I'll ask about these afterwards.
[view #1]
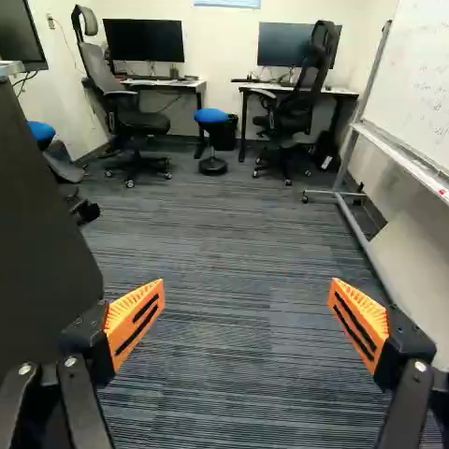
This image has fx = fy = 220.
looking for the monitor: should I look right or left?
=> left
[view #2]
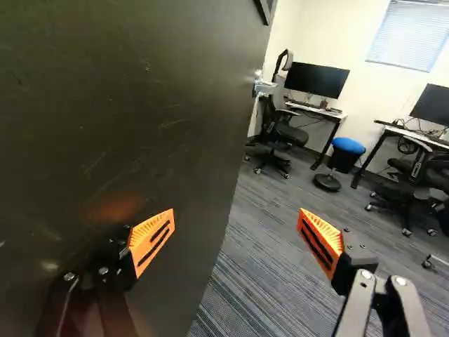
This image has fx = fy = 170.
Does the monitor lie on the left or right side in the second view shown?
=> right
